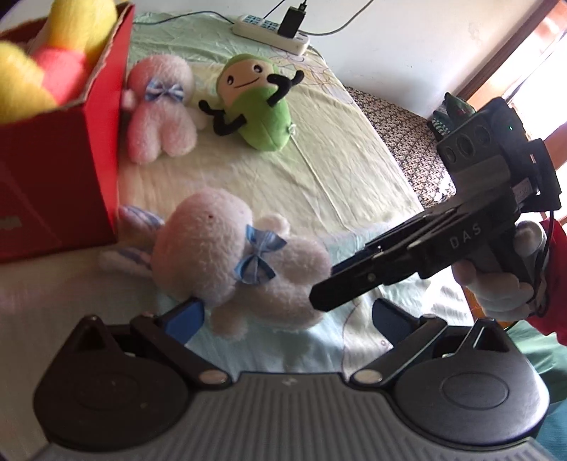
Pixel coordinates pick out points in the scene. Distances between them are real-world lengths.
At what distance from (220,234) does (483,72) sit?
1.43 meters

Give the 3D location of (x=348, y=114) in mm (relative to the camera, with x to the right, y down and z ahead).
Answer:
(96, -209, 413)

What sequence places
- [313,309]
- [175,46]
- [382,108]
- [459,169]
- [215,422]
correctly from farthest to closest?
[382,108], [175,46], [459,169], [313,309], [215,422]

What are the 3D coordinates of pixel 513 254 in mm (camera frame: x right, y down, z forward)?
(167, 14, 147)

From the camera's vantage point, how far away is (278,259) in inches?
6.15

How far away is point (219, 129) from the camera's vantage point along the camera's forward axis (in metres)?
0.24

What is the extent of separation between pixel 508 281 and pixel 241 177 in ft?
0.84

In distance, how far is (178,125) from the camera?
0.21 m

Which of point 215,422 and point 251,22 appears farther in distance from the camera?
point 251,22

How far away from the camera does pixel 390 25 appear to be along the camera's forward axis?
61.3cm

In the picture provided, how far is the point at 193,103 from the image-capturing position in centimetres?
24.7

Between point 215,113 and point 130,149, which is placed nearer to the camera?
point 130,149

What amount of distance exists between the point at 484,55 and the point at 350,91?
0.78 metres

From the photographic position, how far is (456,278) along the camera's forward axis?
172mm

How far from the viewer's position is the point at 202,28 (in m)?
0.40

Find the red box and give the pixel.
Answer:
(60, 170)

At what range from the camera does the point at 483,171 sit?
0.519 feet

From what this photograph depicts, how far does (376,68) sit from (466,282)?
2.997 feet
